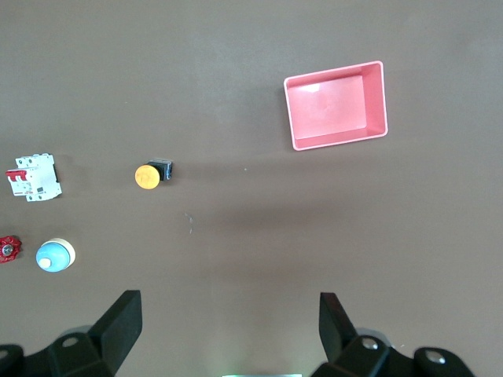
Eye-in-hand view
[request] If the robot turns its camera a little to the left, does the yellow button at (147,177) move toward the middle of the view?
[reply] Yes
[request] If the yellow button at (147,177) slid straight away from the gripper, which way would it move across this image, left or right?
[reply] Left
